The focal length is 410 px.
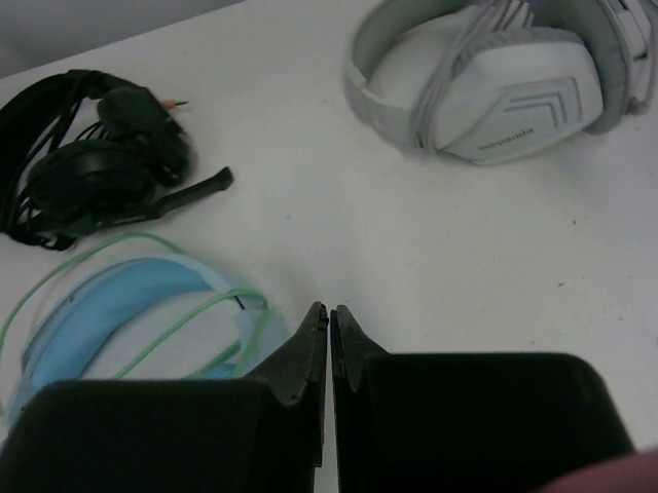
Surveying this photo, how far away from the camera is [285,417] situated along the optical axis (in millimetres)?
44

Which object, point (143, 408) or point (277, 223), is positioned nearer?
point (143, 408)

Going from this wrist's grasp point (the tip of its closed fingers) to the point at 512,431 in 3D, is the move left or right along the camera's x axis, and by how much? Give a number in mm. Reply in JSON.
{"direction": "right", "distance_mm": 16}

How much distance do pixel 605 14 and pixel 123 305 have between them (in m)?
0.373

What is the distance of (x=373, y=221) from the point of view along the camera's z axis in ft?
1.063

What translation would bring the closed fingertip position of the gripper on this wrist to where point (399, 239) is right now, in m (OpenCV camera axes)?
(0.053, -0.031, 0.166)

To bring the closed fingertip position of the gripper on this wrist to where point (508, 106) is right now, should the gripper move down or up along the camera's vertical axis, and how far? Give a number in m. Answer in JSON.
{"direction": "up", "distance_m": 0.118}

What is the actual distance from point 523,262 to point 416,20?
24.2 centimetres

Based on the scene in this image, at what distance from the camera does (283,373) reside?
82 millimetres

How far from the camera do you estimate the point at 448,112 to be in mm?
280

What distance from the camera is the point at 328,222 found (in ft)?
1.075

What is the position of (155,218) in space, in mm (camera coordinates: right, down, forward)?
(-141, -25, 318)

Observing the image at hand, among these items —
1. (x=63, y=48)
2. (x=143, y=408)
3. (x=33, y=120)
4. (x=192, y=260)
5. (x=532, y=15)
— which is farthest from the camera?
(x=63, y=48)

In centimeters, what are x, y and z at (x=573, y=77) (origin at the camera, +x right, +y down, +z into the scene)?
(15.1, -10.8, 25.2)

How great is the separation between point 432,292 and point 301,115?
7.96 inches

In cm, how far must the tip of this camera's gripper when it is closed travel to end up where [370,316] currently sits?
15.0

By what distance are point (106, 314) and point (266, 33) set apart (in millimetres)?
324

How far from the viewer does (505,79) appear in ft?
0.838

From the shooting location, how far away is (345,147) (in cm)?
35.5

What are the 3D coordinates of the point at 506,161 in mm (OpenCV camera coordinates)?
(143, -73, 333)

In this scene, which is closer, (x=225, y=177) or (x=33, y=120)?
(x=225, y=177)

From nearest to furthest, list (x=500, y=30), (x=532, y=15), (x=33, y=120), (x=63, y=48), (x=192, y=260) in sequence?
(x=192, y=260) → (x=500, y=30) → (x=532, y=15) → (x=33, y=120) → (x=63, y=48)

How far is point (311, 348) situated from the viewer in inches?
3.83

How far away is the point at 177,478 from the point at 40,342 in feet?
1.006

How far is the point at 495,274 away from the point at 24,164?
0.428m

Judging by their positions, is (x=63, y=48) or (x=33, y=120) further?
(x=63, y=48)

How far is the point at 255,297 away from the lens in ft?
0.820
